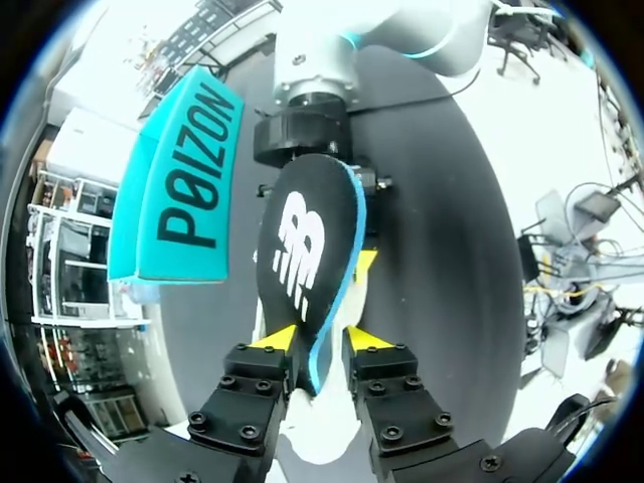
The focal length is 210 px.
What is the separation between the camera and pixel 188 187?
258 mm

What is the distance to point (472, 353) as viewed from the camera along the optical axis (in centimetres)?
17.2

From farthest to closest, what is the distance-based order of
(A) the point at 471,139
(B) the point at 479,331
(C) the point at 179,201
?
(C) the point at 179,201, (A) the point at 471,139, (B) the point at 479,331

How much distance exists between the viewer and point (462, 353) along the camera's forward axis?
0.177m

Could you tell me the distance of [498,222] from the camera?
0.590 feet

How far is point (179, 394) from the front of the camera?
368 mm

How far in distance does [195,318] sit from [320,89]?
42.3cm

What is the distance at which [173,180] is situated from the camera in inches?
9.15

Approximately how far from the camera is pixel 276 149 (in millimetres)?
133

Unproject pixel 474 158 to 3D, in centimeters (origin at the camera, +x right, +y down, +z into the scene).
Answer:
(18.7, -11.0, 19.7)

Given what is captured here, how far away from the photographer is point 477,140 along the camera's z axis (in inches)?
7.73

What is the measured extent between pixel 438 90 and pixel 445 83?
0.029 meters

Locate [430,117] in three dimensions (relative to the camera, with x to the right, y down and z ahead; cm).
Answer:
(14.7, -17.7, 22.4)

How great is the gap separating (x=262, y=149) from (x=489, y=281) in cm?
25.3

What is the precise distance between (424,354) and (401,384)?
0.170 meters

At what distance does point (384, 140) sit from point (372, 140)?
1.6 cm

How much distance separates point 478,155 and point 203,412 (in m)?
0.324

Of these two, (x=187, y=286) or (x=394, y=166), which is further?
(x=187, y=286)

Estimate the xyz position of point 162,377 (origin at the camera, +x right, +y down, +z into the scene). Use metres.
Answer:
(-2.049, 1.672, 1.737)

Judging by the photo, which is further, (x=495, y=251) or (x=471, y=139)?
(x=471, y=139)

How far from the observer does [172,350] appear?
38.2 centimetres

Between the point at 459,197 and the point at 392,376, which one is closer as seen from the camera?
the point at 392,376

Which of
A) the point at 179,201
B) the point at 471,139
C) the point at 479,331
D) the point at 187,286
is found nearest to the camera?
the point at 479,331
